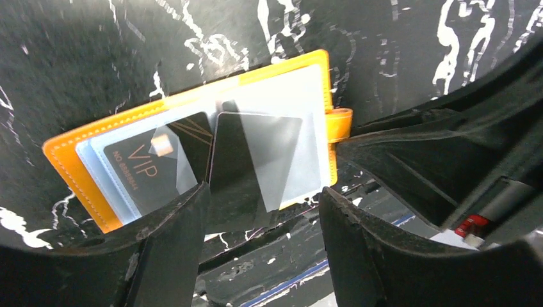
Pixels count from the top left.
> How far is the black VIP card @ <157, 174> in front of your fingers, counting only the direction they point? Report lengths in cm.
0.7 centimeters
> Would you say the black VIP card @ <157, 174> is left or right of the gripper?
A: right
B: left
B: left
